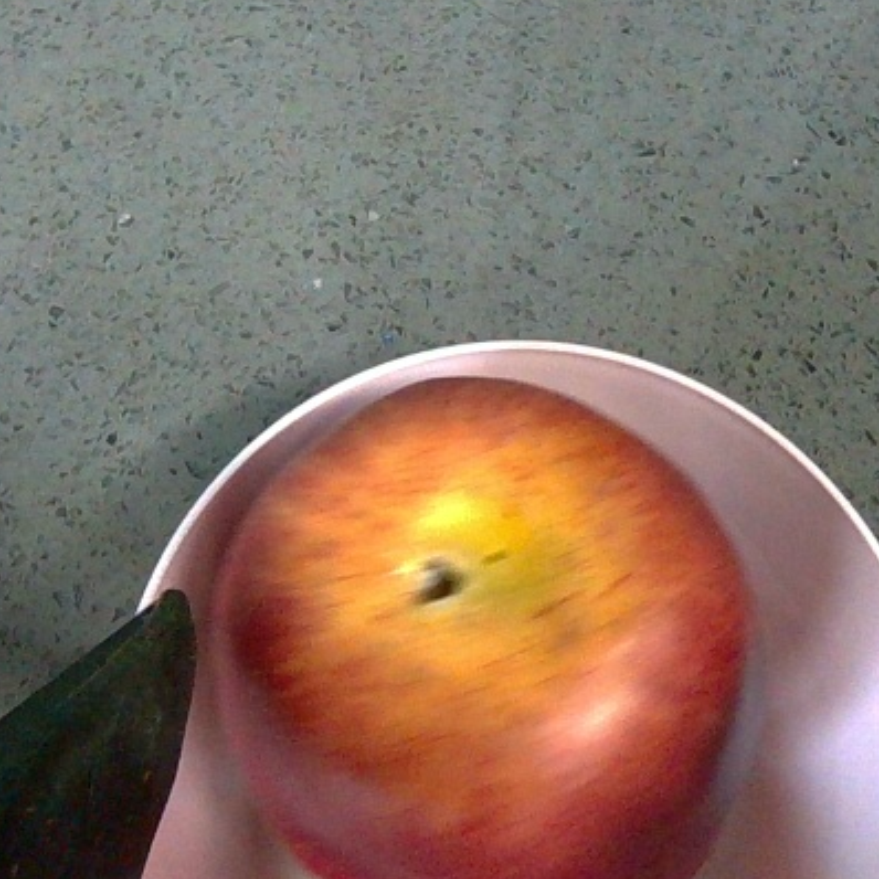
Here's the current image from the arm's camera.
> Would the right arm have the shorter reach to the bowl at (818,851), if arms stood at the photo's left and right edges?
Yes
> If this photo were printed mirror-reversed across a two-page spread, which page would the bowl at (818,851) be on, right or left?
Left
